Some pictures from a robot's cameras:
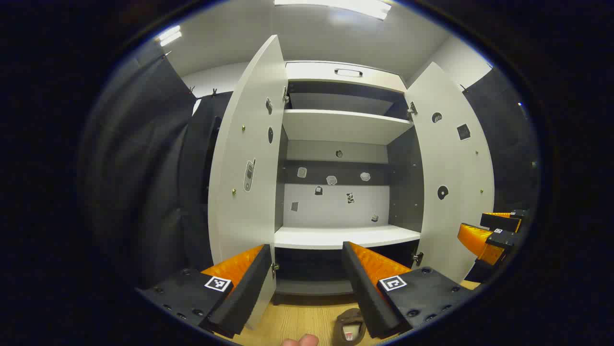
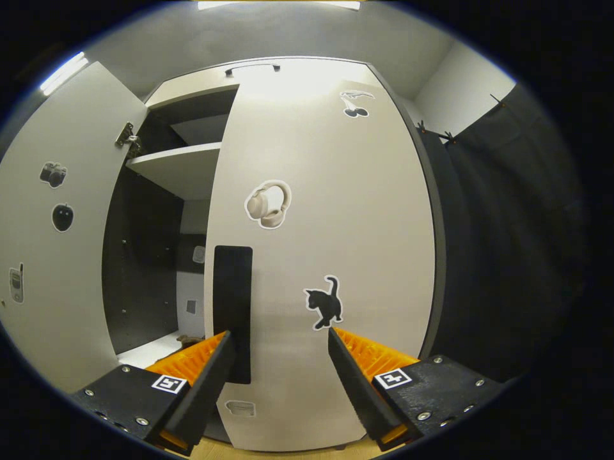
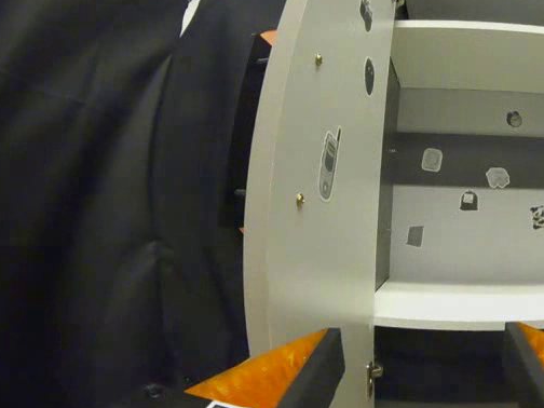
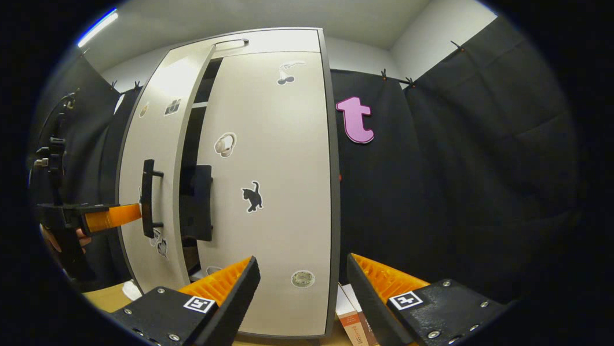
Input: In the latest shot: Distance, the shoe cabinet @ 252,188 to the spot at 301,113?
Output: 18.7 cm
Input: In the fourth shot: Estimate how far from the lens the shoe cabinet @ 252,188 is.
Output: 31.0 cm, roughly.
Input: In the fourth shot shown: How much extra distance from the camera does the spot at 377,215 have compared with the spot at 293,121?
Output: 48.1 cm behind.
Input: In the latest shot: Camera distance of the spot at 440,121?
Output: It's 73.0 cm away.
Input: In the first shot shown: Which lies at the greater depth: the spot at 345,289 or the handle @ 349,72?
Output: The handle @ 349,72, I'd say.
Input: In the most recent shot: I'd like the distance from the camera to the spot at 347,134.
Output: It's 89.9 cm away.
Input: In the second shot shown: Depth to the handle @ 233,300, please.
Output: 14.6 cm.
